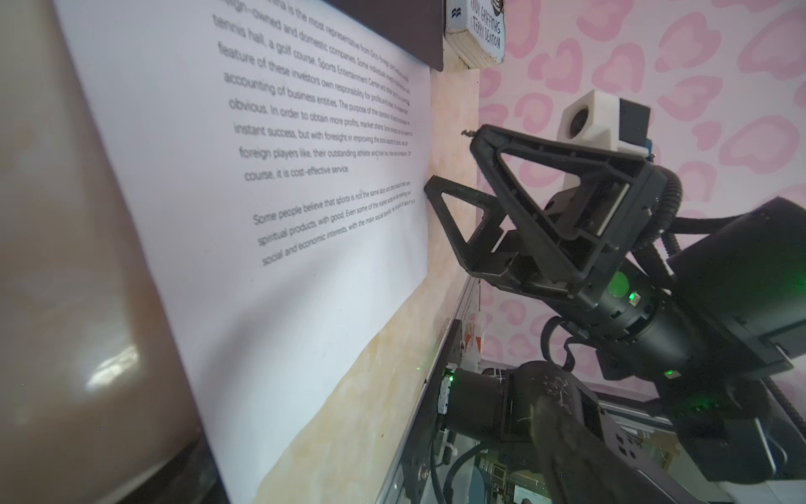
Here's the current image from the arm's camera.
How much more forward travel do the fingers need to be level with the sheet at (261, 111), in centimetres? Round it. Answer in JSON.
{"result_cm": 4}
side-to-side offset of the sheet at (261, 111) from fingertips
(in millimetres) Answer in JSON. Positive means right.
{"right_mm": -41}
